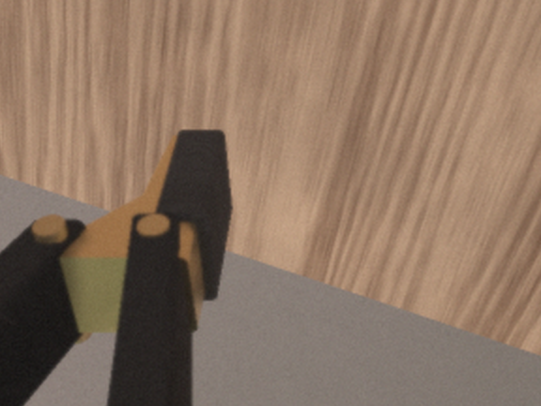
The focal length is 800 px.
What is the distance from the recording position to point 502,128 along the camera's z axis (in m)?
0.250

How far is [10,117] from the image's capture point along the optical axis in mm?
313

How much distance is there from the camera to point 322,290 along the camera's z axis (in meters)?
1.426

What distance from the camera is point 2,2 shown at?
0.919 ft
